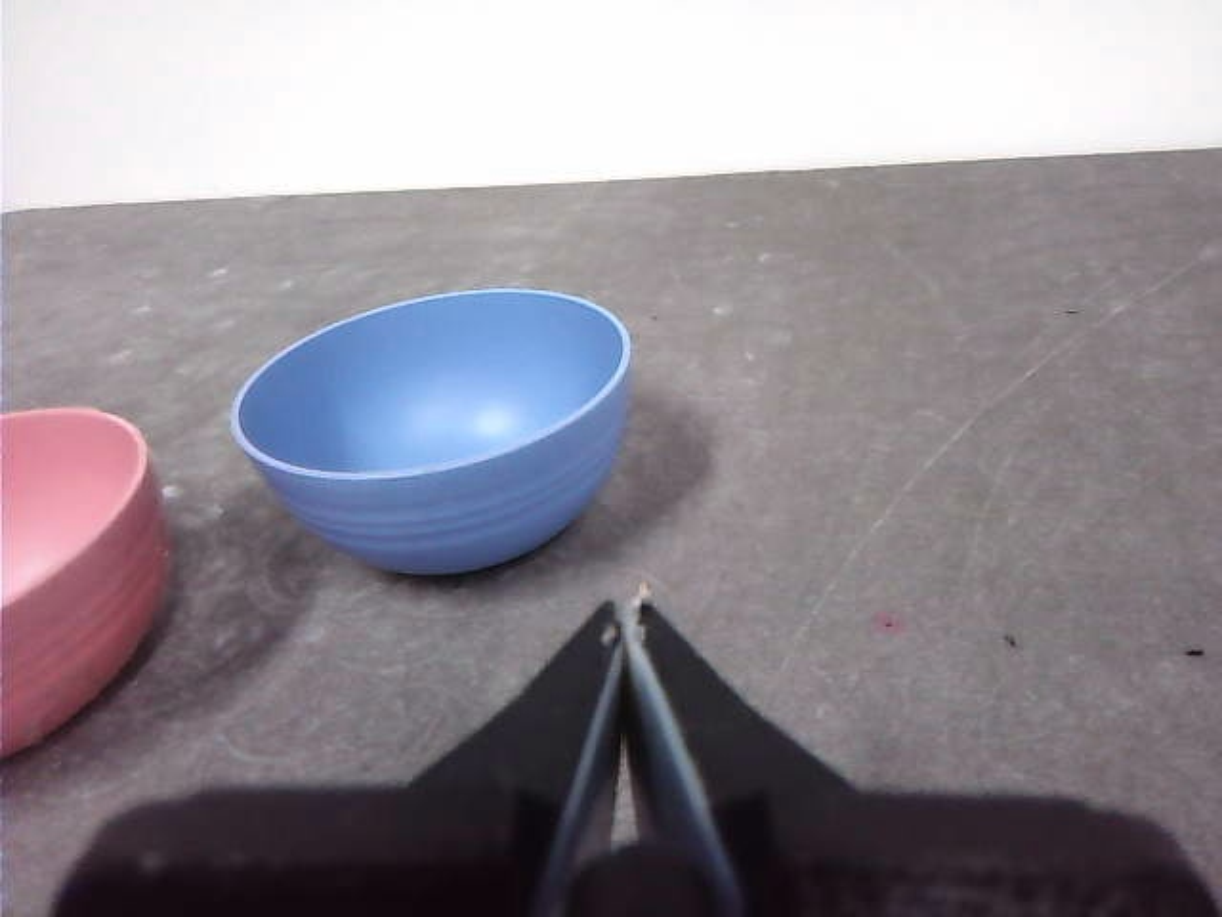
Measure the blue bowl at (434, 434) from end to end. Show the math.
True size ≈ 12.8 cm
Opposite edges: (247, 453), (625, 415)
Apparent size = √((625 - 247)² + (453 - 415)²) = 380 px
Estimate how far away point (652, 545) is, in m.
0.34
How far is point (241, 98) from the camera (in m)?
0.80
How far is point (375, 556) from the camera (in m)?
0.30
